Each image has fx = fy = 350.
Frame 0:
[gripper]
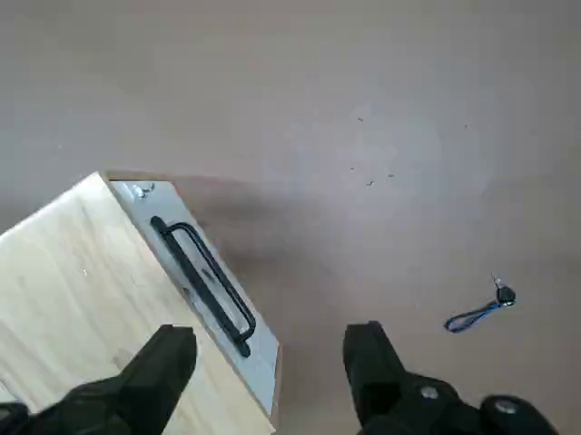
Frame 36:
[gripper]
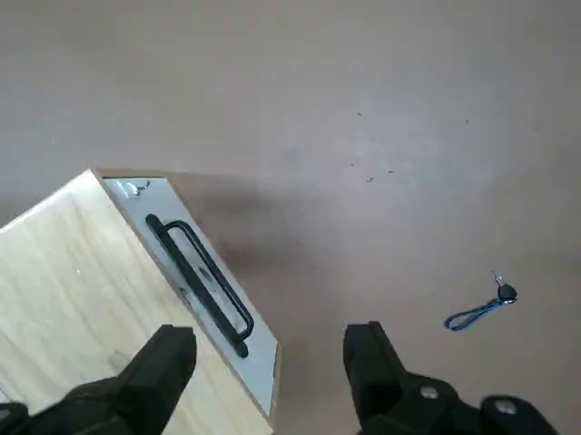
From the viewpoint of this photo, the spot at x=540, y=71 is 529 mm away.
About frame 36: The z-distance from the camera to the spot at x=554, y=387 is 595 mm.
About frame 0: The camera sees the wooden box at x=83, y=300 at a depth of 373 mm.
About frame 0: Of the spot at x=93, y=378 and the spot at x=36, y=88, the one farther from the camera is the spot at x=36, y=88.
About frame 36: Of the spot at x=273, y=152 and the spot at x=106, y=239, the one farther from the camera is the spot at x=273, y=152.
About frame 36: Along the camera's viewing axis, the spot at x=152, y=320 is 367 mm out.
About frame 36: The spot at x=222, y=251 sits 570 mm from the camera.
